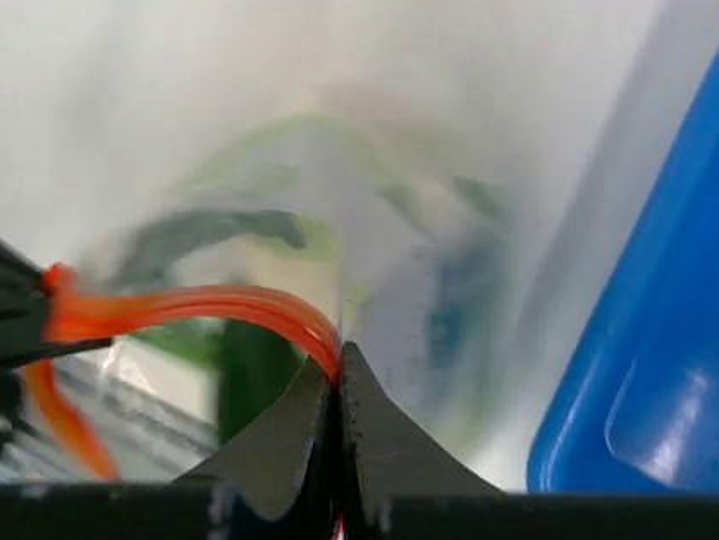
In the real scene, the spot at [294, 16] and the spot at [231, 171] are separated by 0.126 m, point to point.
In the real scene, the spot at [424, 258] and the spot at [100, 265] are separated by 0.258 m, point to point.
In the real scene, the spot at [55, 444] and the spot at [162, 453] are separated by 0.095 m, point to point.
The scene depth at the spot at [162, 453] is 0.497 m.
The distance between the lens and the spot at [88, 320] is 0.273 m.
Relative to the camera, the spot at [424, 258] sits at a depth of 0.471 m.
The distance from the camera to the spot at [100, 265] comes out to 0.528 m.
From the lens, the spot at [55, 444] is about 0.519 m away.
